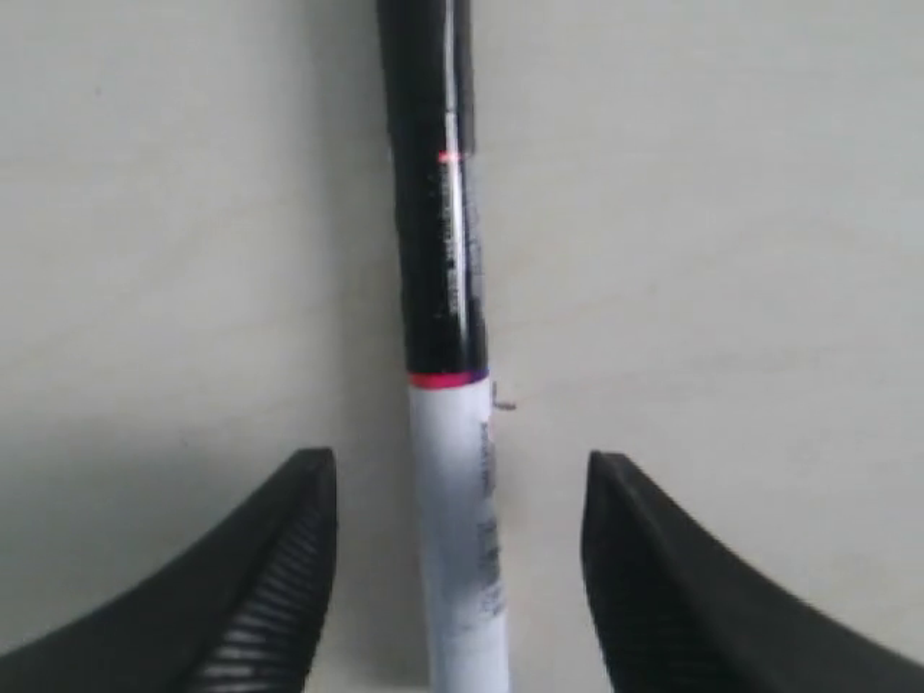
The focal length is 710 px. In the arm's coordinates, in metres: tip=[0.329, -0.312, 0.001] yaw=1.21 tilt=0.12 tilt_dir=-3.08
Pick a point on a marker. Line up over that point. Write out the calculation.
Marker: at (448, 433)
Spot straight below the gripper: (469, 503)
Error right in the picture ≈ -0.004 m
Error up in the picture ≈ 0.013 m
Picture right, in the arm's axes = (cos(yaw), sin(yaw)) = (cos(1.21), sin(1.21)) = (0.353, 0.936)
Picture up, in the arm's axes = (-sin(yaw), cos(yaw)) = (-0.936, 0.353)
Move = error right × picture right + error up × picture up = -0.004 × (0.353, 0.936) + 0.013 × (-0.936, 0.353) = (-0.014, 0.001) m
New position = tip + move = (0.329, -0.312) + (-0.014, 0.001) = (0.315, -0.311) m
Length of the move = √((-0.014)² + 0.001²) = 0.014 m
Lined up to begin with (within 0.02 m)? 0.014 < 0.02, so yes
